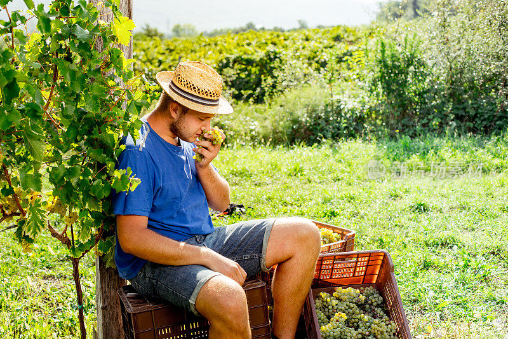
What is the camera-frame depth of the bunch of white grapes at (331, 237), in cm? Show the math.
Edges: (320, 236), (340, 236)
Actual span across the line of sight ~ 13.5 cm
Span in pixels = 340 - 320 = 20 px
Focal length ~ 470 px
Distance from the camera = focal length * actual span / span in pixels = 470 * 13.5 / 20 = 317.2 cm
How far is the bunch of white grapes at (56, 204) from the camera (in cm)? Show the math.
Edges: (46, 207), (66, 207)
Actual span across the line of sight ~ 9.4 cm
Span in pixels = 66 - 46 = 20 px
Distance from the camera = focal length * actual span / span in pixels = 470 * 9.4 / 20 = 220.9 cm
